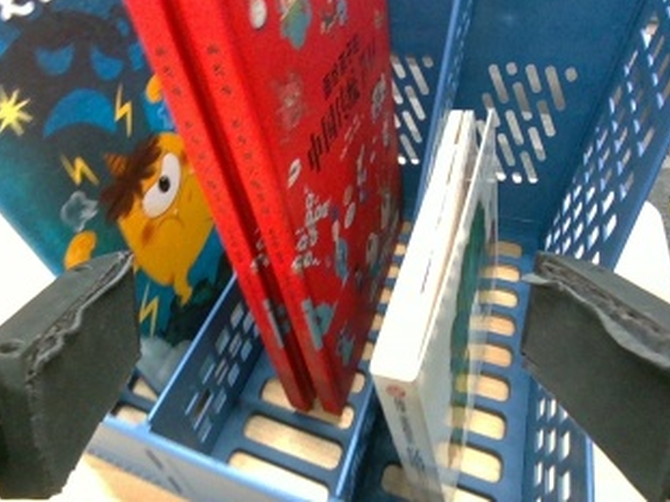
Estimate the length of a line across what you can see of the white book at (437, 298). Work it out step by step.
Real size ≈ 18.1 cm
Edges: (404, 468), (473, 121)
Apparent size = √((473 − 404)² + (468 − 121)²) = 354 px
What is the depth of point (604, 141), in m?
0.242
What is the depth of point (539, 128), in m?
0.297
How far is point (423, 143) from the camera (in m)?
0.335
